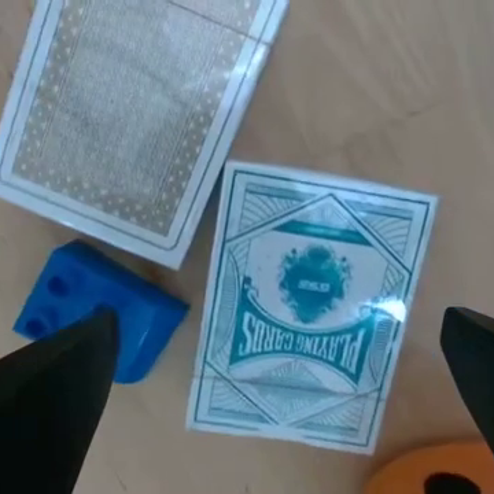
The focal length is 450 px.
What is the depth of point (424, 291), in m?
0.157
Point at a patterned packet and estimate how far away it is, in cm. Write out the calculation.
Location: (132, 117)
Edges: (22, 52), (234, 136)
Size in the image = sqrt((234 - 22)**2 + (136 - 52)**2) = 228 px
Real size ~ 6.5 cm
Depth = focal length * real size / size in the image = 450 * 6.5 / 228 = 12.8 cm
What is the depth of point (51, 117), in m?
0.130
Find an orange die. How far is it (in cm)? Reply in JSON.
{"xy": [441, 472], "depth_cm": 15.2}
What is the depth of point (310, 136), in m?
0.147
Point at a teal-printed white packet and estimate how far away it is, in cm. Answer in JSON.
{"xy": [310, 323], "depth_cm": 14.1}
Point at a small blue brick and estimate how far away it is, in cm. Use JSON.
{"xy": [146, 321], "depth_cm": 14.4}
